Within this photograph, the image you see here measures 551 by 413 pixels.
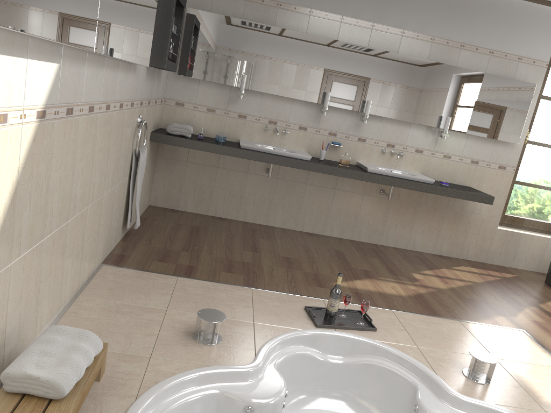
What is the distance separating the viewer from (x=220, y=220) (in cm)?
473

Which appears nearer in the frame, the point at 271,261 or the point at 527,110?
the point at 271,261

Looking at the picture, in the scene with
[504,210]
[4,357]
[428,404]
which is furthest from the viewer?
[504,210]

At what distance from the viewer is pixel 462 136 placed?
15.9ft

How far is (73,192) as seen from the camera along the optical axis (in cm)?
231

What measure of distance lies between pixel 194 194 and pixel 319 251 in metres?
1.39

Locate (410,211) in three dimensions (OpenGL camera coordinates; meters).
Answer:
(1.41, -0.05, -4.98)

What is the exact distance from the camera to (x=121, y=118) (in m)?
3.00

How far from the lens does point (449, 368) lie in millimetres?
2676

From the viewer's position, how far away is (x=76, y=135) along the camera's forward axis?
2199mm

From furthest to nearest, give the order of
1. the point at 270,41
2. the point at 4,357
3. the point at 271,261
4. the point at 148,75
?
the point at 270,41
the point at 271,261
the point at 148,75
the point at 4,357

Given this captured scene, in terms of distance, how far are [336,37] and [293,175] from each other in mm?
1382

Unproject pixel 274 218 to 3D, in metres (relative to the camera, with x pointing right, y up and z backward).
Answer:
(-0.01, -0.12, -4.90)

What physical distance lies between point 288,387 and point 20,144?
1867 millimetres

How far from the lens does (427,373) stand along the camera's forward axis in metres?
2.55

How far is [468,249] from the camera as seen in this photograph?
5125mm

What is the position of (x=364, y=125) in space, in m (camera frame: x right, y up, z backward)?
(0.88, 0.81, -4.74)

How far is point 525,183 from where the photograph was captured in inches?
204

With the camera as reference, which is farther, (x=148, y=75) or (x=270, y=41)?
(x=270, y=41)

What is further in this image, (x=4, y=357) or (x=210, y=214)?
(x=210, y=214)

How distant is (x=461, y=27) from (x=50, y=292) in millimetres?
4261

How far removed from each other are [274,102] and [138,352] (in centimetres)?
300

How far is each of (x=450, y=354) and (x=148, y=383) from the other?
70.4 inches
